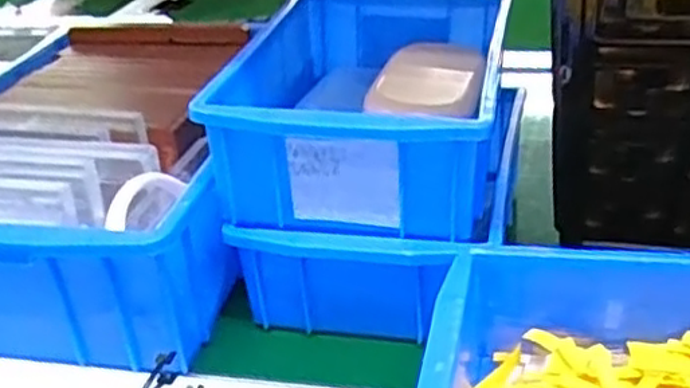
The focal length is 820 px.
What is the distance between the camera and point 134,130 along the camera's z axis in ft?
1.52

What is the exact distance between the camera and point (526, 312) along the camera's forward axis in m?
0.36

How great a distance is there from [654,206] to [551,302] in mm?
100

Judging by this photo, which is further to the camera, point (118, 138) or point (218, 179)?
point (118, 138)

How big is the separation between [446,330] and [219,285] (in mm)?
158

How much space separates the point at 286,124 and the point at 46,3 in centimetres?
75.2

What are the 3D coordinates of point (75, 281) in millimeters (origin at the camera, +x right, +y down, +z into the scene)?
(-122, 40, 376)

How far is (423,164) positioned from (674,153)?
0.391ft

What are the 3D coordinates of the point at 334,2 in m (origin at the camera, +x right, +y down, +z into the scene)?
(-0.006, -0.119, 0.514)

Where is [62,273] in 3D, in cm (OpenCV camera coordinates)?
(-12.8, 3.6, 37.5)

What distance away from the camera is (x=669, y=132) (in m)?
0.36

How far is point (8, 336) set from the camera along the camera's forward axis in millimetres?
408

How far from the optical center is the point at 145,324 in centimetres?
38.3

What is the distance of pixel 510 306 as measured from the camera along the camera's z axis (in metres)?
0.36

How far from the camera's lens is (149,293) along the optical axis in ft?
1.22

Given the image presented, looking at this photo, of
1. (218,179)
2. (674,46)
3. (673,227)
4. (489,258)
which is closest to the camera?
(674,46)

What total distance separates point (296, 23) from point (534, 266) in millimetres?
229

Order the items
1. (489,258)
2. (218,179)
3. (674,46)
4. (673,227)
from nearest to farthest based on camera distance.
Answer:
(674,46)
(489,258)
(218,179)
(673,227)

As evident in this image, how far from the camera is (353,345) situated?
0.44 m

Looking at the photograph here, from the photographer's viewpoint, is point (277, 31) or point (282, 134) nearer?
point (282, 134)

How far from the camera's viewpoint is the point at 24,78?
0.56 metres

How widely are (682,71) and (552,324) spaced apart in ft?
0.39
